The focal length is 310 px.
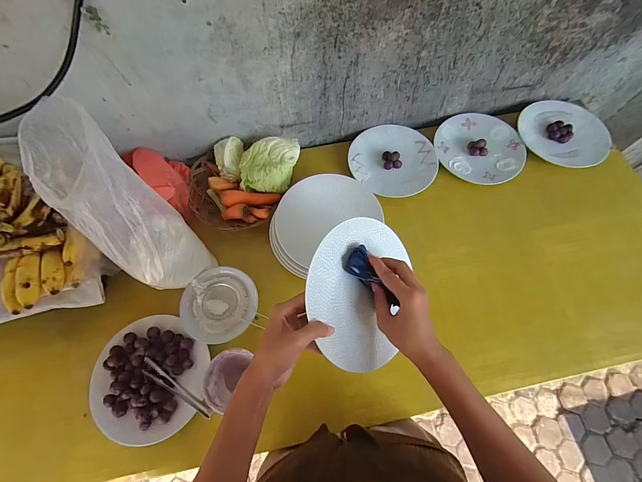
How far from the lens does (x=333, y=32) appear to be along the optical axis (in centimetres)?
52.8

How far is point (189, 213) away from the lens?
0.648 m

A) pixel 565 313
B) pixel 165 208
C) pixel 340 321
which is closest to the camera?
pixel 340 321

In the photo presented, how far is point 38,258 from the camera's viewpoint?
492 millimetres

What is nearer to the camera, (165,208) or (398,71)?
(165,208)

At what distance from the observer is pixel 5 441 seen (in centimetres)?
55.2

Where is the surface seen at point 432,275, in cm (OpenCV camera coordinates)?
(22.9, 7.1, 63.8)

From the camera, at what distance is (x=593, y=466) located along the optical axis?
1.183m

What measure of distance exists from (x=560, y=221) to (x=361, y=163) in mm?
439

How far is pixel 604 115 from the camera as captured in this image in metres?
0.939

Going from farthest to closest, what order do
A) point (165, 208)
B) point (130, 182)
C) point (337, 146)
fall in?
point (337, 146)
point (165, 208)
point (130, 182)

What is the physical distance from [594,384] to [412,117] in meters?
1.364

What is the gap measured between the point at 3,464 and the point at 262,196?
64.9 cm

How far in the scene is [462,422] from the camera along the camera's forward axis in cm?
34.3

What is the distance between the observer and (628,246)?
2.120 feet

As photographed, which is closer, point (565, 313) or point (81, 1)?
point (81, 1)

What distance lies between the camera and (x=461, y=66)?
65.6cm

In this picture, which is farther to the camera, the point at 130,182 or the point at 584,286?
the point at 584,286

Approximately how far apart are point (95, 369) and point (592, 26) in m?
1.163

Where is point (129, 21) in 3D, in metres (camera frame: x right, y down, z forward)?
(-0.273, -0.312, 0.444)

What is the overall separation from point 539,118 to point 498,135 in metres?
0.127

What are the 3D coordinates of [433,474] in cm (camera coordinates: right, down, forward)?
(13.1, 27.0, 36.1)

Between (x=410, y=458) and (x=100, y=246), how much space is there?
52.1cm
